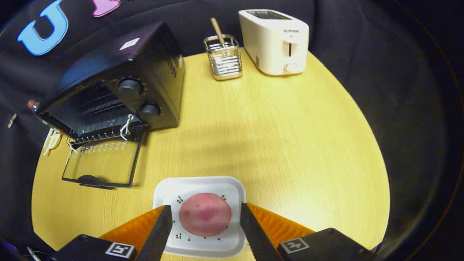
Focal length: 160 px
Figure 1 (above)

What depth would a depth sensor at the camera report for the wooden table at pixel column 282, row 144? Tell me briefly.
28.6 cm from the camera.
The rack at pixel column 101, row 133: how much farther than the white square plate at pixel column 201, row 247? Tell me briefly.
Around 9.3 cm, I think.
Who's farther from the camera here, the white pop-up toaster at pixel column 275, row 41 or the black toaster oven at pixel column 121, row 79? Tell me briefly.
I'd go with the white pop-up toaster.
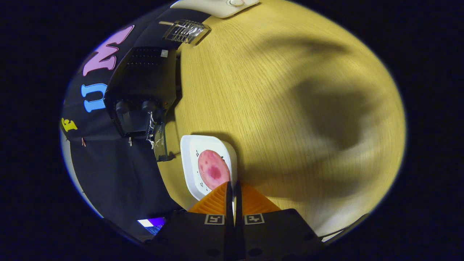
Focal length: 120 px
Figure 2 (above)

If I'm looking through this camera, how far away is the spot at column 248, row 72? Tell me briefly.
That's 12.4 cm.
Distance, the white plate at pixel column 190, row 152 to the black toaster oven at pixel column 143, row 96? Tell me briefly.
roughly 17.3 cm
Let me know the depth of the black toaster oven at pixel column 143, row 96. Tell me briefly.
Maybe 17.5 cm.
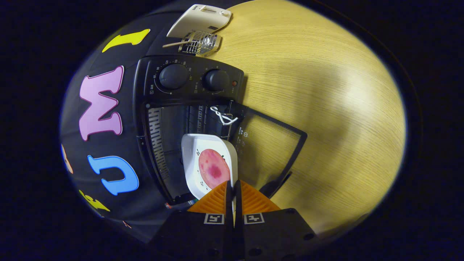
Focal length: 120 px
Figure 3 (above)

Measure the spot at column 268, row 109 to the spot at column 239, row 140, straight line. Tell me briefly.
Somewhere around 8.5 cm.
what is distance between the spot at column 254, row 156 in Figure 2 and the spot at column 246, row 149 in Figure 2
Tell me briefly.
~1.3 cm
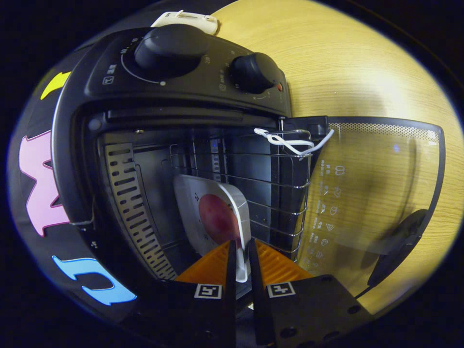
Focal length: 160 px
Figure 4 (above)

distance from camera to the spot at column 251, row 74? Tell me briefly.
That's 7.9 cm.
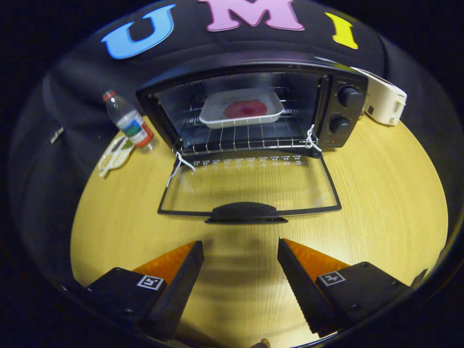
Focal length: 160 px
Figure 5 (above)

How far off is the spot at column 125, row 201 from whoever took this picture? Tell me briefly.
The spot at column 125, row 201 sits about 27.1 cm away.
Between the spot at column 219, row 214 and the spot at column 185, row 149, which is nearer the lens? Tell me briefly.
The spot at column 219, row 214 is closer.
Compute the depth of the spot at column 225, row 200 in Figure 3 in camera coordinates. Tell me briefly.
Somewhere near 9.1 cm.
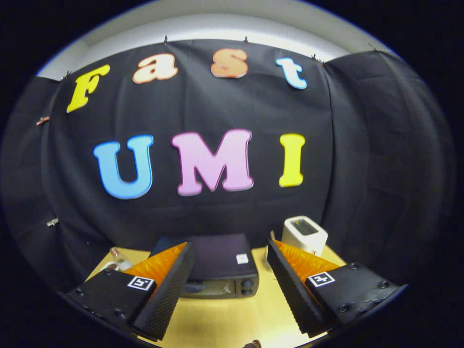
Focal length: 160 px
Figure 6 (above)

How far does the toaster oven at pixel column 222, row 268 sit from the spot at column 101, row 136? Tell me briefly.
I get 79.3 cm.
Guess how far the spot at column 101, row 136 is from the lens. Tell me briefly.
I'd say 52.3 cm.
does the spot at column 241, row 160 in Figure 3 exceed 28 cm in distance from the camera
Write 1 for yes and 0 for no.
0
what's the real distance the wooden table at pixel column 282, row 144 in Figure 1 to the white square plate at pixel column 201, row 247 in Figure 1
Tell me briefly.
It's about 24.4 cm.
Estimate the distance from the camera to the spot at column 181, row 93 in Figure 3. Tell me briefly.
Looks like 12.8 cm.
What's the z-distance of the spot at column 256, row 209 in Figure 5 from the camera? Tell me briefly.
Depth: 20.6 cm.
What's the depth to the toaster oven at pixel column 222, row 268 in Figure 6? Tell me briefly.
I'd say 29.8 cm.
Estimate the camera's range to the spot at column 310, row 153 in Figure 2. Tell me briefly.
Somewhere near 9.1 cm.
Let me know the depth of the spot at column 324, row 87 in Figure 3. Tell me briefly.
That's 11.3 cm.
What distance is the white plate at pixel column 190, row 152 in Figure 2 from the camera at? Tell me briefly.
Depth: 21.7 cm.
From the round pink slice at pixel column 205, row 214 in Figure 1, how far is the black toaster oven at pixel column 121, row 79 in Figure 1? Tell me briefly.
Straight line: 26.7 cm.
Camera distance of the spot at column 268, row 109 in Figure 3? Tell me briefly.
I'd say 17.0 cm.
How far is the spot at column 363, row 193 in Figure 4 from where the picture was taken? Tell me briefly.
Its depth is about 10.4 cm.
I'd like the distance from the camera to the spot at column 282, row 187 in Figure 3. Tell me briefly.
It's roughly 17.2 cm from the lens.
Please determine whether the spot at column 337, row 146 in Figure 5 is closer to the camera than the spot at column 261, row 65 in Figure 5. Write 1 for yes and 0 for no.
0
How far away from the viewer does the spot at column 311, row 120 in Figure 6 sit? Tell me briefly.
It's 67.7 cm away.
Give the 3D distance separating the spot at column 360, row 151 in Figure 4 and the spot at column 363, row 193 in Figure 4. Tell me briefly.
I'd say 4.5 cm.
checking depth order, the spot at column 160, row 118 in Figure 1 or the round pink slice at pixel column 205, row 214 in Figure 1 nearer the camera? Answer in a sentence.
Pretty sure it's the round pink slice at pixel column 205, row 214 in Figure 1.
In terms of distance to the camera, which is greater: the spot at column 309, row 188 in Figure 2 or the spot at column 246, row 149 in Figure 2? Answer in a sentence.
The spot at column 246, row 149 in Figure 2, it's more distant.
